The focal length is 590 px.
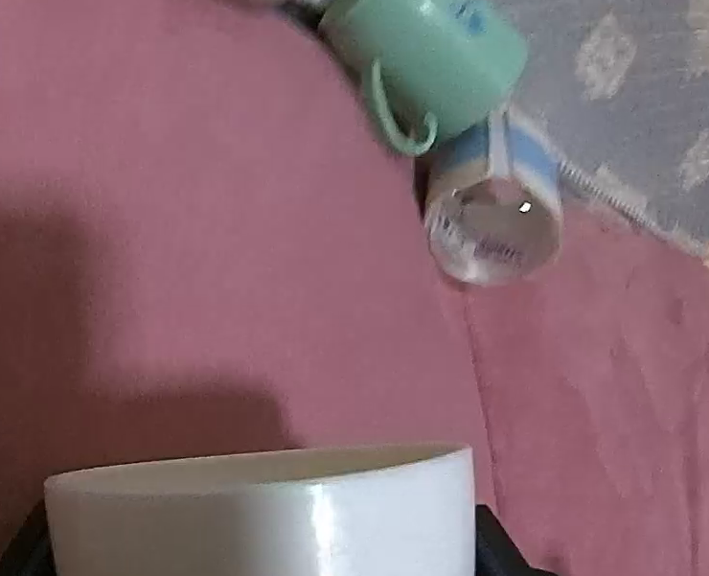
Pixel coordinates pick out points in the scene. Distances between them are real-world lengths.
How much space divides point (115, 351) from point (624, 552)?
0.38m

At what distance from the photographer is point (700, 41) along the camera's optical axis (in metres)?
0.54

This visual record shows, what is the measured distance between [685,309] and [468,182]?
515mm

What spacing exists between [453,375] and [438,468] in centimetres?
21.2

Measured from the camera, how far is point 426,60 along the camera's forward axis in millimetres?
292

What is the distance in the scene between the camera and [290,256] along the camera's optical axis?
21.2cm

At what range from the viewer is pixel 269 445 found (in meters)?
0.17

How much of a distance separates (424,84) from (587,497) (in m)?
0.27

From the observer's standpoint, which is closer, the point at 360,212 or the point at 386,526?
the point at 386,526

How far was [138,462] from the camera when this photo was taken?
0.397 feet

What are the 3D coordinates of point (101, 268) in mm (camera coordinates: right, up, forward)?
(-66, 6, 146)

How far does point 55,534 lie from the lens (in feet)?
0.26

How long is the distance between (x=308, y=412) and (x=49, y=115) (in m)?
0.12

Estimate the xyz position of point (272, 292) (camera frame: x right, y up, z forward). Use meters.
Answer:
(-0.027, -0.002, 0.196)

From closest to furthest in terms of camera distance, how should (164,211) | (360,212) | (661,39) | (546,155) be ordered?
(164,211)
(360,212)
(546,155)
(661,39)

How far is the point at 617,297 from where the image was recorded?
531mm

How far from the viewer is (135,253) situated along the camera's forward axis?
15.7 cm

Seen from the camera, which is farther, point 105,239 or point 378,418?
point 378,418

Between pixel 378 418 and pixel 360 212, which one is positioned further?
pixel 360 212

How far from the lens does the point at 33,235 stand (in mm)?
133

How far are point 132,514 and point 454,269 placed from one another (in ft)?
0.94

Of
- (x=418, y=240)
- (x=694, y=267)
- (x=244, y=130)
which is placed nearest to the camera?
(x=244, y=130)

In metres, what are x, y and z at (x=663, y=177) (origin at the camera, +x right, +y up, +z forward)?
(0.411, 0.152, 0.694)
